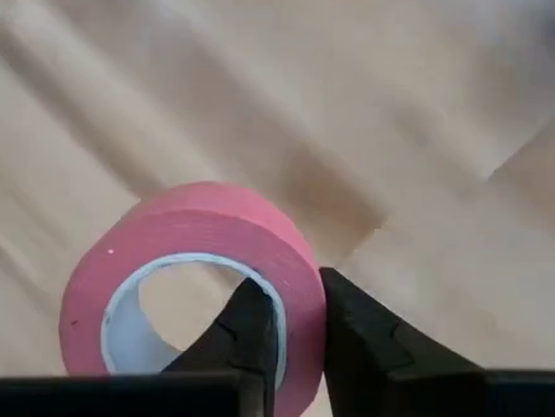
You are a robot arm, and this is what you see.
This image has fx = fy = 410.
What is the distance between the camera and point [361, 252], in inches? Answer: About 8.4in
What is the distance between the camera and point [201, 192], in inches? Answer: About 3.8in
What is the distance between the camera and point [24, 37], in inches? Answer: About 9.0in
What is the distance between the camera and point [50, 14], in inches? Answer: About 8.8in
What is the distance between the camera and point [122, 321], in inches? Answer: About 3.9in
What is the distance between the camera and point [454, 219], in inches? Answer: About 8.0in
